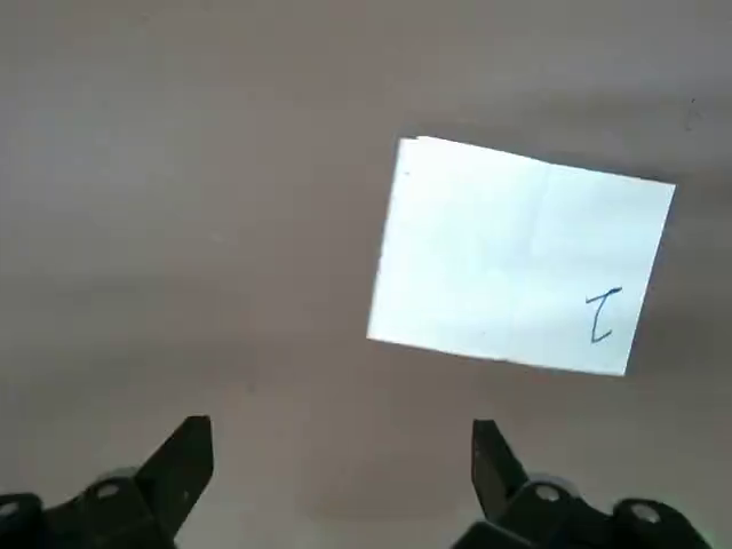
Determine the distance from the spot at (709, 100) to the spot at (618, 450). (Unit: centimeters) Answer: 37.7 centimeters or so.
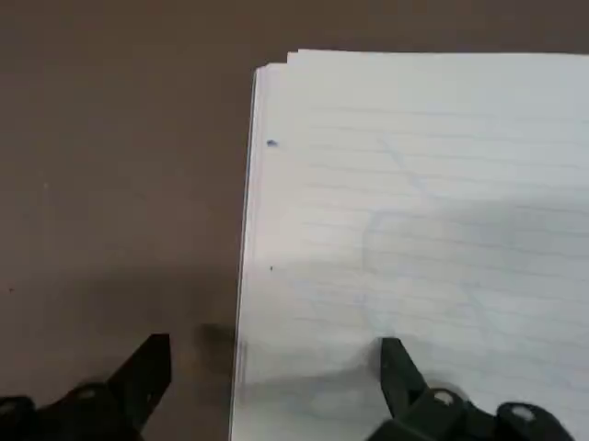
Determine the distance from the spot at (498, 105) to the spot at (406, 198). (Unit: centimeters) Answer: 5.0 centimeters or so.
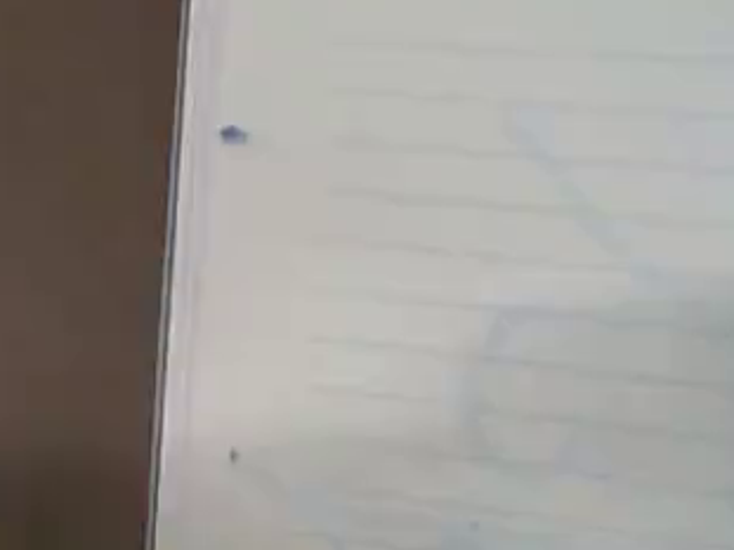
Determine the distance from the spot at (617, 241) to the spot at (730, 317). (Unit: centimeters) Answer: 2.0 centimeters or so.
